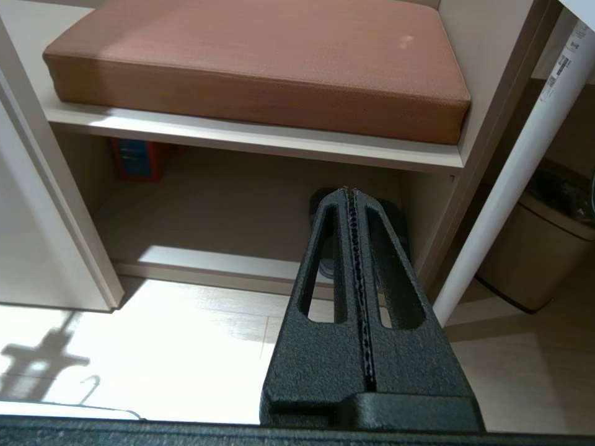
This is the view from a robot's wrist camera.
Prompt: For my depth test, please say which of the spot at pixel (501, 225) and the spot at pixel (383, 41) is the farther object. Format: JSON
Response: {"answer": "spot at pixel (383, 41)"}

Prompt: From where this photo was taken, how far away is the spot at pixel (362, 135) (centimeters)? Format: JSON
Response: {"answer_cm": 66.0}

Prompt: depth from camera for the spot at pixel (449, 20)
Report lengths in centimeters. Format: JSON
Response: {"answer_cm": 74.8}

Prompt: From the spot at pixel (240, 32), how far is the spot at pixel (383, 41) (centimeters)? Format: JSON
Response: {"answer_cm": 25.3}

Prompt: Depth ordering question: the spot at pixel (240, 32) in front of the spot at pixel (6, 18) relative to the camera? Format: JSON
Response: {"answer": true}

